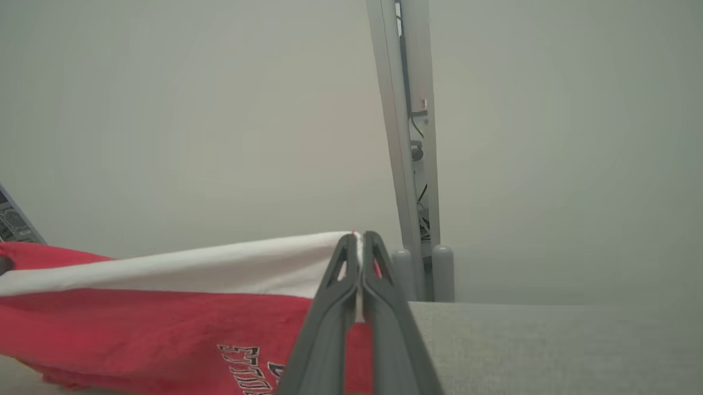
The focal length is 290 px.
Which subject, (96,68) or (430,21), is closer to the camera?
(430,21)

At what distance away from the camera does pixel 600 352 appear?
0.192 metres

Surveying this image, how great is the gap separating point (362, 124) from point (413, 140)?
0.086m

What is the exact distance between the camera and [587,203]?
0.437 meters

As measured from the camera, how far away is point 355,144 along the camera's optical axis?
496 millimetres

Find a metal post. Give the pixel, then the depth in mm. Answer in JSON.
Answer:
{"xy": [407, 157], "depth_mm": 485}

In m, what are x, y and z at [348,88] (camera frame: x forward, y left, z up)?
(0.459, 0.005, 0.167)

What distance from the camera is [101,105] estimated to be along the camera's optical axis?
0.595 meters

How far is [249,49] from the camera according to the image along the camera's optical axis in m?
0.474

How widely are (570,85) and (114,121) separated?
80.6cm

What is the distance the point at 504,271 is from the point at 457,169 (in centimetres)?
22.5

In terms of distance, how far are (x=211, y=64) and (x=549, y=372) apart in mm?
593

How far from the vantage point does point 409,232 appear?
1.783ft

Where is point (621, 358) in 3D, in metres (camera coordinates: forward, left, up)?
(0.184, -0.187, -0.111)

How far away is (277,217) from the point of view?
60.7cm

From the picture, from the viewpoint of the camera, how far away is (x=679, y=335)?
19.1cm

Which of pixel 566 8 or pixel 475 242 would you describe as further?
pixel 475 242

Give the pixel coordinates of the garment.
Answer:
(156, 328)

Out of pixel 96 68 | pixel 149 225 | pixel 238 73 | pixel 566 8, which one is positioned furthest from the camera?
pixel 149 225
